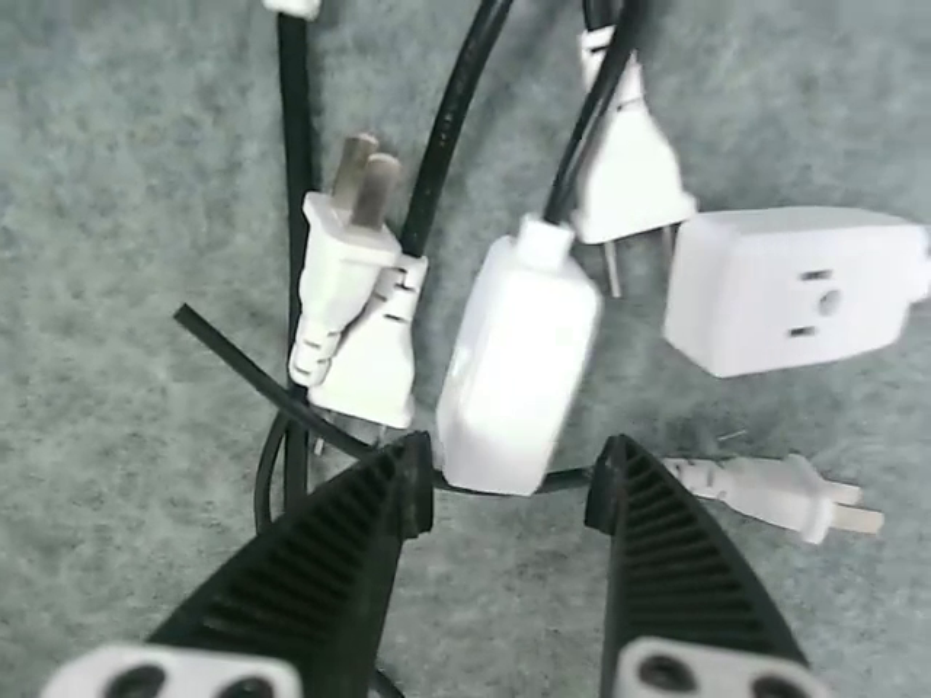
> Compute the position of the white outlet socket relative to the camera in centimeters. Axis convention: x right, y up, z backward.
6.0, 1.3, -12.8
